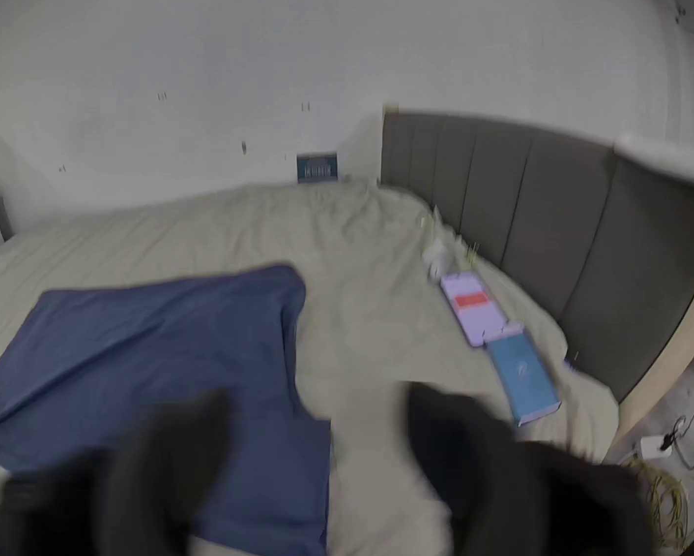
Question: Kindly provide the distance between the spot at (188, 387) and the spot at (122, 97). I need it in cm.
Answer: 125.5

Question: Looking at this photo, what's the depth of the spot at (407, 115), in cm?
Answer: 80.2

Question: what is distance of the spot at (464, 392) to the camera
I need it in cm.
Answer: 31.5

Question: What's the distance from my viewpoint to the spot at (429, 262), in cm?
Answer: 53.8

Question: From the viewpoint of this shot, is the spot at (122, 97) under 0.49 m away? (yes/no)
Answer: no

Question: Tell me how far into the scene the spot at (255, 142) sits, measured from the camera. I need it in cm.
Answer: 103.4

